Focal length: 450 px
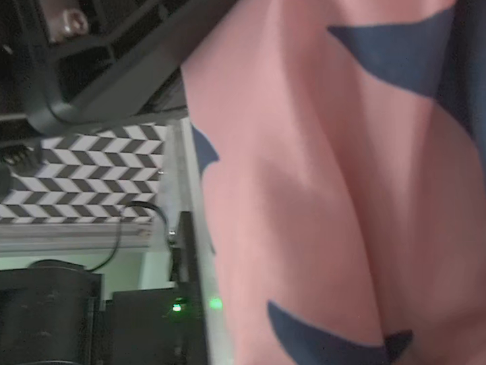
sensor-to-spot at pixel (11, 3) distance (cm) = 11.0
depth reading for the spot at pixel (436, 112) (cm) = 7.6
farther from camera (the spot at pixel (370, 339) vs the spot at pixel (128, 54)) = spot at pixel (128, 54)
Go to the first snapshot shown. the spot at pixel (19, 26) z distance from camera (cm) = 11.0
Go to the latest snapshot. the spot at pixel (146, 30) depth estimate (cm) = 10.5
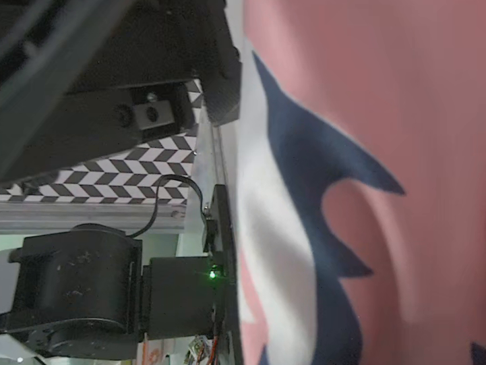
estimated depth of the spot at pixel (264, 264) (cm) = 9.2
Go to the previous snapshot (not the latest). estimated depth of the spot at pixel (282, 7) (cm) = 8.0
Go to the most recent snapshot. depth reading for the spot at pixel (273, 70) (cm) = 8.6
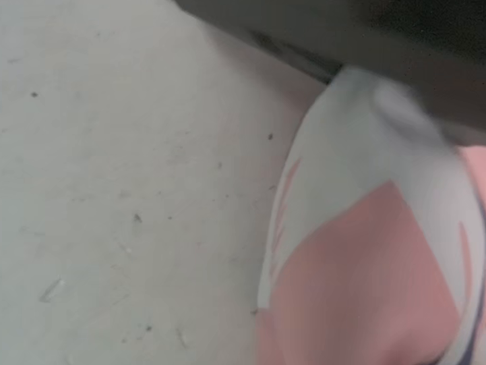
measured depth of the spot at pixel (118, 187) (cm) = 11.3
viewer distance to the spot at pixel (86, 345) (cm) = 10.8
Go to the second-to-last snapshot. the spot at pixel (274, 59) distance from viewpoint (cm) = 8.6
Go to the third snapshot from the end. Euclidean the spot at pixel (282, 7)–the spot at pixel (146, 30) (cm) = 3.8
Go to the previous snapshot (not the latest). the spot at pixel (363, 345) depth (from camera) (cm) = 8.9
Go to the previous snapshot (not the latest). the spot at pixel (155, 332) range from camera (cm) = 43.1
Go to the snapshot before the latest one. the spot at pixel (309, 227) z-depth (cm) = 8.8
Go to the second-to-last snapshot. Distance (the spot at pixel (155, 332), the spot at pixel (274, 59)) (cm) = 38.4
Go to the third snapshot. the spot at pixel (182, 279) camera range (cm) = 11.6
